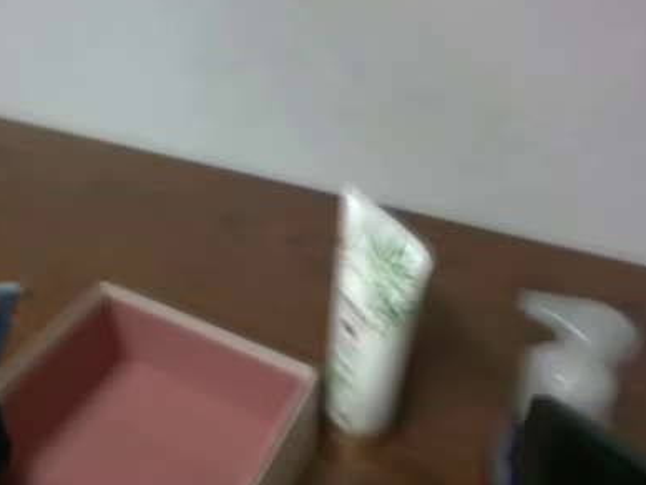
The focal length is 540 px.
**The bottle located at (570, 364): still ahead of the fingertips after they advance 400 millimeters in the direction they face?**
no

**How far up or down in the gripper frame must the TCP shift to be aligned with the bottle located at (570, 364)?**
You'd move 116 millimeters down.

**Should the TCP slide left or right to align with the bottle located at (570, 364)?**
The bottle located at (570, 364)? right.

